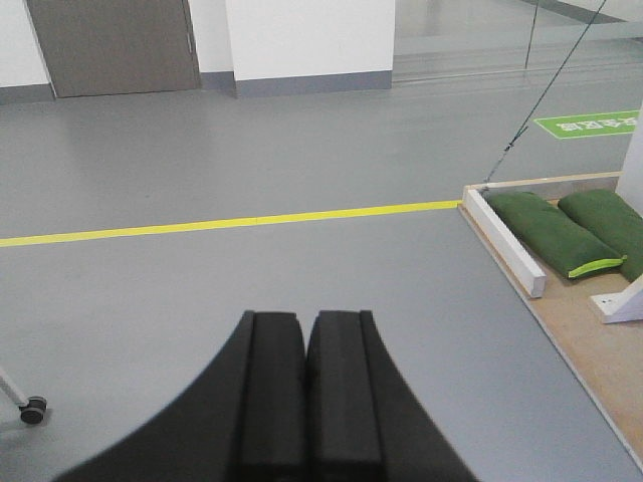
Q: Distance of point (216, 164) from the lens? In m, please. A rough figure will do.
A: 2.25 metres
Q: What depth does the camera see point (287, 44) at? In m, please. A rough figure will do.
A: 2.87 metres
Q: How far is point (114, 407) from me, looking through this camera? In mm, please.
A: 1166 millimetres
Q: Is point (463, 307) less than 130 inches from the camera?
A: yes
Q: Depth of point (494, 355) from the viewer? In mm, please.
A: 1237 millimetres
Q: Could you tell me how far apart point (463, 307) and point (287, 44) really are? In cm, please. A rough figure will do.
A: 202 centimetres
